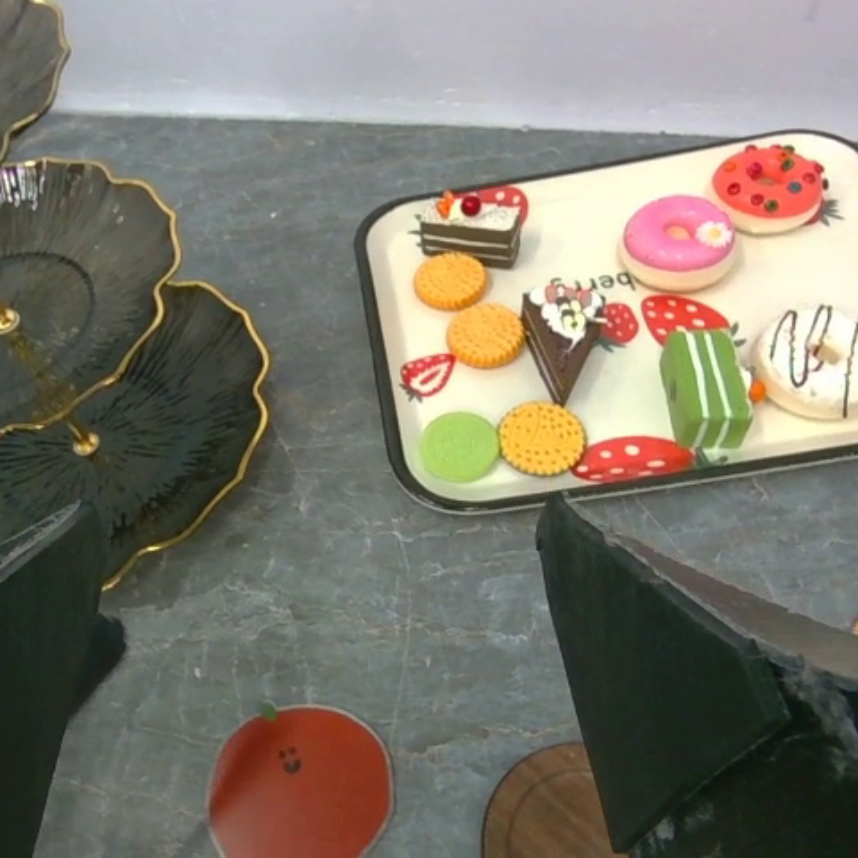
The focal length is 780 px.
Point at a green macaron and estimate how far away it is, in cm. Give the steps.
Location: (462, 442)
Edges: (420, 447), (499, 447)
Size in pixels = 499 − 420 = 79 px
Physical size ≈ 4.4 cm
Distance = focal length × physical size / size in pixels = 780 × 4.4 / 79 = 43.4 cm
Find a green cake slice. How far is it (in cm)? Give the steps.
Location: (703, 374)
Edges: (697, 331), (716, 448)
Size in pixels = √((716 − 697)² + (448 − 331)²) = 119 px
Physical size ≈ 6.7 cm
Distance = focal length × physical size / size in pixels = 780 × 6.7 / 119 = 43.9 cm
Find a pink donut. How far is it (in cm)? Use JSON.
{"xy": [681, 233], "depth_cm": 49.0}
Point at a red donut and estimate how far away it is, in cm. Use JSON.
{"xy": [765, 183], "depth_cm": 51.2}
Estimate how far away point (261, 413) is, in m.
0.444
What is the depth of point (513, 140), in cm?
61.2
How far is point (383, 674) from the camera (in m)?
0.385
